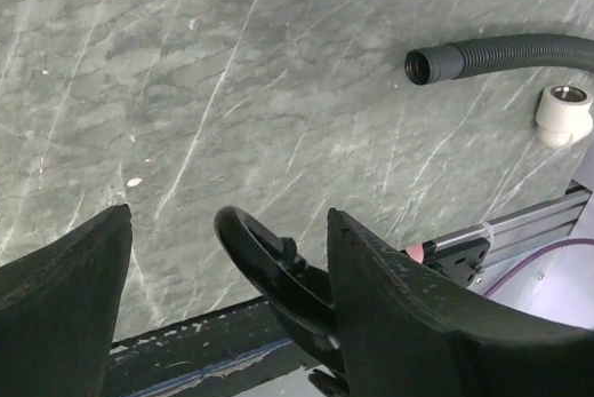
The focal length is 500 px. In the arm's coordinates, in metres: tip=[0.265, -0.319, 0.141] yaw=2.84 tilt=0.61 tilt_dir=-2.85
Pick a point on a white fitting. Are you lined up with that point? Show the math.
White fitting: at (562, 111)
Spot straight below the gripper: (227, 218)
Offset right in the picture: about 0.368 m
Offset up in the picture: about -0.090 m, ignoring height (the point only appears above the landing spot because of the viewpoint)
Picture right, in the arm's axes = (cos(yaw), sin(yaw)) = (cos(2.84), sin(2.84)) = (-0.955, 0.297)
Picture up, in the arm's axes = (-sin(yaw), cos(yaw)) = (-0.297, -0.955)
Move = offset right * picture right + offset up * picture up = 0.368 * (-0.955, 0.297) + (-0.090) * (-0.297, -0.955) = (-0.325, 0.195) m
Target = tip + move = (0.265, -0.319) + (-0.325, 0.195) = (-0.060, -0.124) m
Length of the move = sqrt((-0.325)^2 + 0.195^2) = 0.379 m
Lined up (within 0.02 m)? 0.379 >= 0.02, so no
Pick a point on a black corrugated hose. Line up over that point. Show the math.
Black corrugated hose: at (529, 56)
Spot straight below the gripper: (227, 218)
Offset right in the picture: about 0.304 m
Offset up in the picture: about -0.032 m, ignoring height (the point only appears above the landing spot because of the viewpoint)
Picture right, in the arm's axes = (cos(yaw), sin(yaw)) = (cos(2.84), sin(2.84)) = (-0.955, 0.297)
Picture up, in the arm's axes = (-sin(yaw), cos(yaw)) = (-0.297, -0.955)
Move = offset right * picture right + offset up * picture up = 0.304 * (-0.955, 0.297) + (-0.032) * (-0.297, -0.955) = (-0.281, 0.121) m
Target = tip + move = (0.265, -0.319) + (-0.281, 0.121) = (-0.016, -0.198) m
Length of the move = sqrt((-0.281)^2 + 0.121^2) = 0.306 m
Lined up already (within 0.02 m)? 0.306 >= 0.02, so no
